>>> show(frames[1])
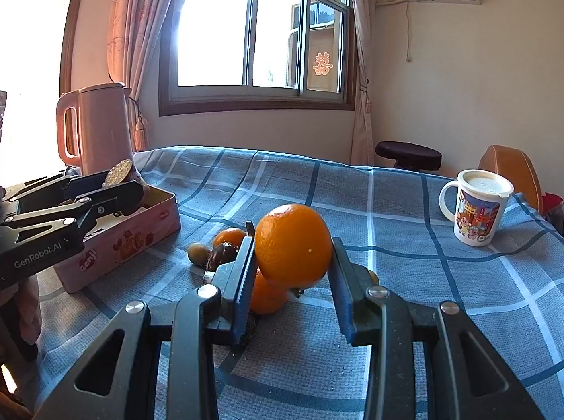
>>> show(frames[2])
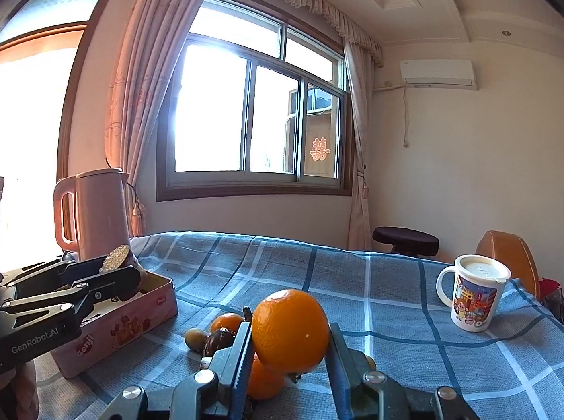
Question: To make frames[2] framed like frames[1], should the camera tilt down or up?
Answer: Down

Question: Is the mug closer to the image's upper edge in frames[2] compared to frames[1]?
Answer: No

